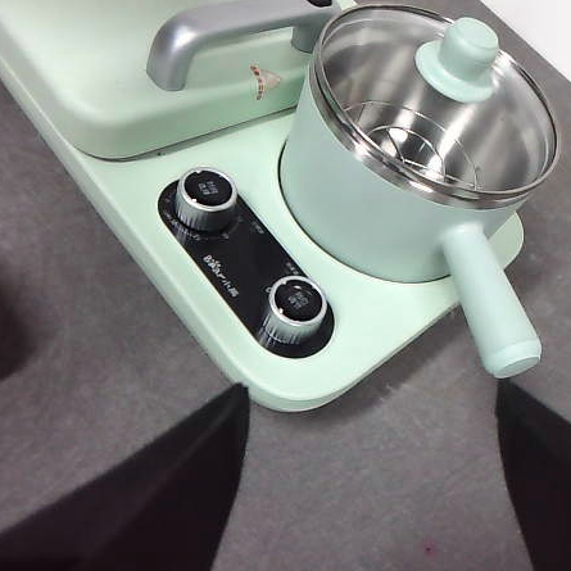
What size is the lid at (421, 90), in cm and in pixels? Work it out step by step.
Real size ≈ 15.7 cm
Endpoints: (344, 13), (525, 194)
Size in the image = √((525 − 344)² + (194 − 13)²) = 256 px
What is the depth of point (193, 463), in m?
0.091
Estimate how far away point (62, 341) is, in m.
0.330
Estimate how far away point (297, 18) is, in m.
0.369
